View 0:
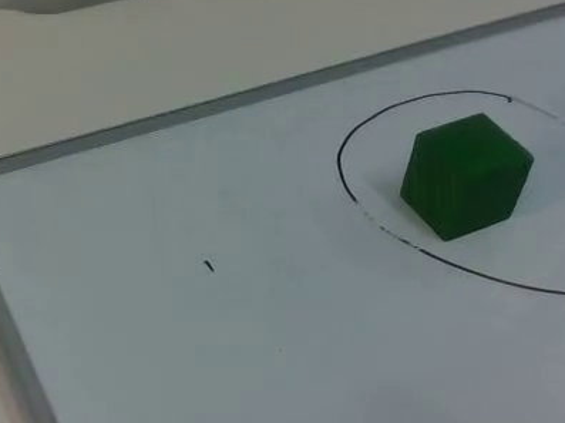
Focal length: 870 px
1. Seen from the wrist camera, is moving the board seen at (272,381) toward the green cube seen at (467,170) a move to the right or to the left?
Right
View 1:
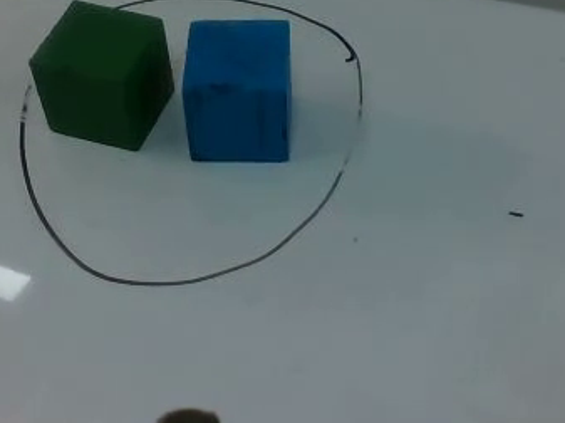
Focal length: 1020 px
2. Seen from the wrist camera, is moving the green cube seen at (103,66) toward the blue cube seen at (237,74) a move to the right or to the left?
Right
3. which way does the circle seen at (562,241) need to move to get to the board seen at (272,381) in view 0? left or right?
Left
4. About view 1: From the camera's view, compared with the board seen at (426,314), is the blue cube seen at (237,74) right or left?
Left
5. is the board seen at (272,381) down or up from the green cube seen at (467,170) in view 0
Down
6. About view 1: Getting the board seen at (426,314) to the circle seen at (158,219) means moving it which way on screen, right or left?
Left
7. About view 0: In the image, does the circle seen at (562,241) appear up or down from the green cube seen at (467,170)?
Down
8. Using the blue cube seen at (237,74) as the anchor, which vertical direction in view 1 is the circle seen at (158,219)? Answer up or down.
Down
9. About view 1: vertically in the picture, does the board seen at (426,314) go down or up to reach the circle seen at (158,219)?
Up
